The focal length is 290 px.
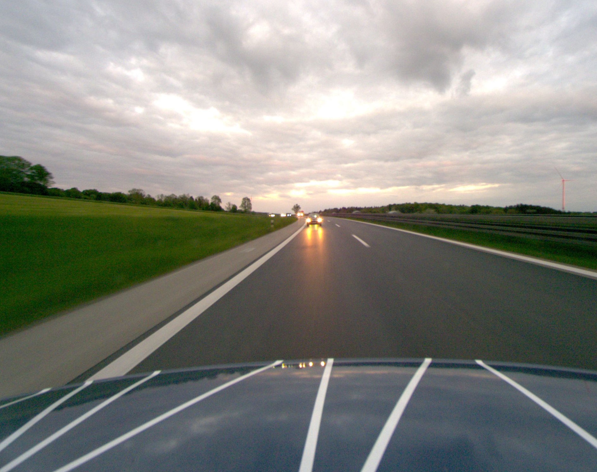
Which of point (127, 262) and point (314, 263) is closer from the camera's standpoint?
point (127, 262)

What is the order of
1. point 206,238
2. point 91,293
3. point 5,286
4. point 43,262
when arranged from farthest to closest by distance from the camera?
point 206,238 > point 43,262 > point 5,286 > point 91,293

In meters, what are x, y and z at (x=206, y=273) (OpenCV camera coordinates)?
(-2.56, 1.04, 8.78)

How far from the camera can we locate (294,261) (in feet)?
33.1

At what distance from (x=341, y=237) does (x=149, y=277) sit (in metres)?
12.8

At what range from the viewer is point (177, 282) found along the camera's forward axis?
7798mm

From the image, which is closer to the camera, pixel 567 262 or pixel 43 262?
pixel 567 262

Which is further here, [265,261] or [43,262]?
[265,261]

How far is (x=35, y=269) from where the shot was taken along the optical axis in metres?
8.04

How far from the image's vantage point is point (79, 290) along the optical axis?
627 centimetres

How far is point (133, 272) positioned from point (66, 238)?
15.6ft

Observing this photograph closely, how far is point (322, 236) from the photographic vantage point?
19287mm

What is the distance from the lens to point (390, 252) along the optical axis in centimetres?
1113

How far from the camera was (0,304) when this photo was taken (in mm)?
5506

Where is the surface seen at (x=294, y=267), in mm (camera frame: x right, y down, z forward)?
(-56, 936, 8990)

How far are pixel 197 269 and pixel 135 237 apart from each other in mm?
4924

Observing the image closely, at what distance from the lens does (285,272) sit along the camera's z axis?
8.22 metres

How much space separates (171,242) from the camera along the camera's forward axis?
1372cm

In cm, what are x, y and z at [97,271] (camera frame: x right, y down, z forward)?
(-465, 80, 749)

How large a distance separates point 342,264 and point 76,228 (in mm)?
10558

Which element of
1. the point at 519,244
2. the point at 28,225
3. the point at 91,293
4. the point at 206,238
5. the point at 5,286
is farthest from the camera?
the point at 206,238

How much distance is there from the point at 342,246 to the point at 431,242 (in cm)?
433

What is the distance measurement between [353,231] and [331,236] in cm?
353
